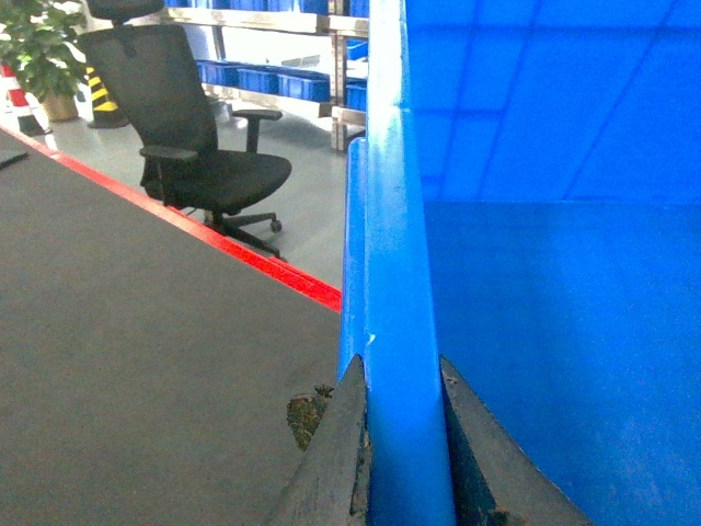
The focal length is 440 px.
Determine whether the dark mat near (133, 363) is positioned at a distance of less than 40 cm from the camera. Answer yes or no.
no
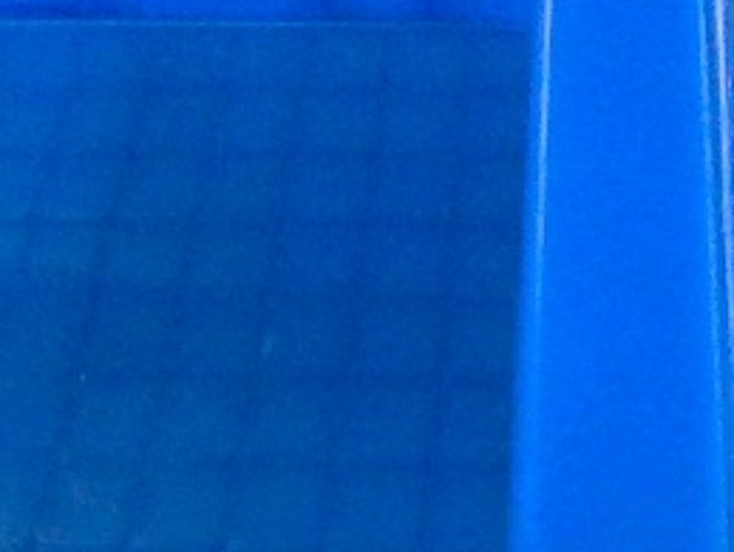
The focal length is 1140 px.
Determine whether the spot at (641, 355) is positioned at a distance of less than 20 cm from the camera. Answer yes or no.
yes
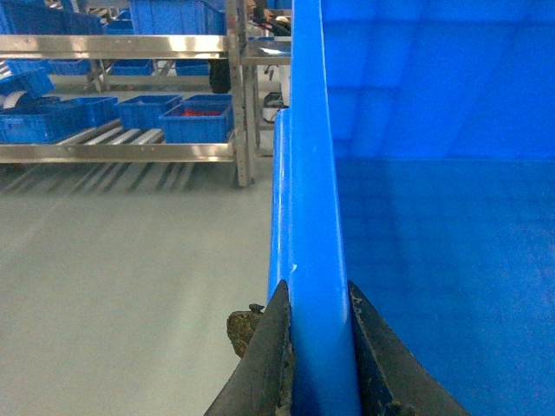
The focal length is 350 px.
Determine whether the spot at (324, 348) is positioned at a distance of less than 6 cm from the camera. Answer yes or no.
no
